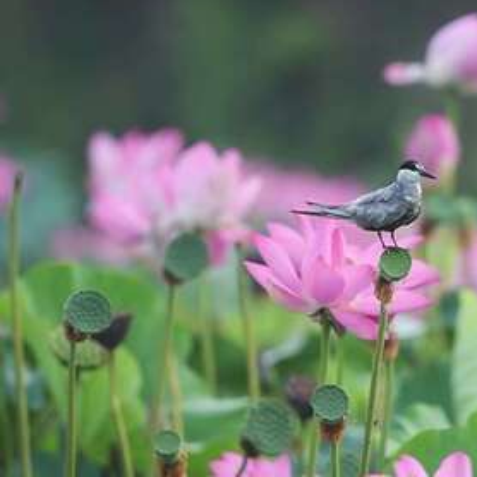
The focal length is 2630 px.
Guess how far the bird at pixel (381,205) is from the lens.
Looks like 3.46 m.
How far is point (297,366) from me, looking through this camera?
Estimated at 5.06 m.
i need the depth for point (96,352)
Roughly 3.98 m.
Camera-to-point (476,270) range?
5.68 m or so.
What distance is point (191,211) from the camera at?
Roughly 4.55 m.
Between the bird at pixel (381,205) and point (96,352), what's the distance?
I'd say 0.72 m.
